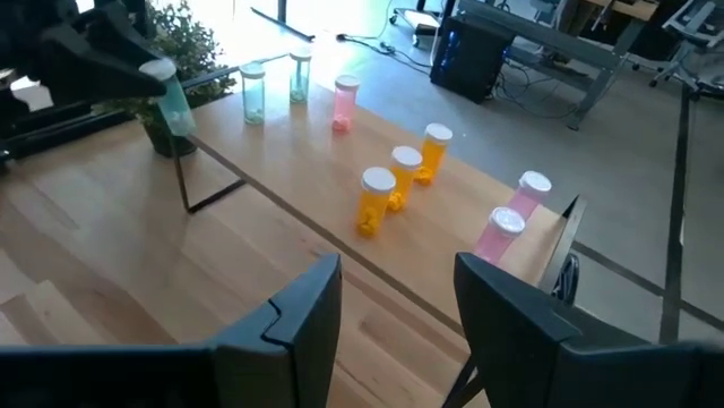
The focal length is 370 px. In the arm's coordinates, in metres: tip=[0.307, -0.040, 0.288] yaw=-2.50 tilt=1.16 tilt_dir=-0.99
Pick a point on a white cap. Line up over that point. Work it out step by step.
White cap: pixel (378, 179)
Spot straight below the gripper: below the picture
Offset right in the picture ≈ 0.010 m
Offset up in the picture ≈ 0.156 m
Picture right, in the arm's axes = (cos(yaw), sin(yaw)) = (cos(-2.50), sin(-2.50)) = (-0.801, -0.598)
Picture up, in the arm's axes = (-sin(yaw), cos(yaw)) = (0.598, -0.801)
Move = offset right × picture right + offset up × picture up = 0.010 × (-0.801, -0.598) + 0.156 × (0.598, -0.801) = (0.085, -0.131) m
Target = tip + move = (0.307, -0.040) + (0.085, -0.131) = (0.392, -0.171) m
Length of the move = √(0.085² + (-0.131)²) = 0.156 m
Lined up already (within 0.02 m)? 0.156 ≥ 0.02, so no
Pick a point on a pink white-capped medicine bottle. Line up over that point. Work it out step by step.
Pink white-capped medicine bottle: pixel (347, 83)
Spot straight below the gripper: below the picture
Offset right in the picture ≈ -0.023 m
Offset up in the picture ≈ 0.309 m
Picture right, in the arm's axes = (cos(yaw), sin(yaw)) = (cos(-2.50), sin(-2.50)) = (-0.801, -0.598)
Picture up, in the arm's axes = (-sin(yaw), cos(yaw)) = (0.598, -0.801)
Move = offset right × picture right + offset up × picture up = -0.023 × (-0.801, -0.598) + 0.309 × (0.598, -0.801) = (0.203, -0.234) m
Target = tip + move = (0.307, -0.040) + (0.203, -0.234) = (0.510, -0.274) m
Length of the move = √(0.203² + (-0.234)²) = 0.310 m
Lined up already (within 0.02 m)? 0.310 ≥ 0.02, so no
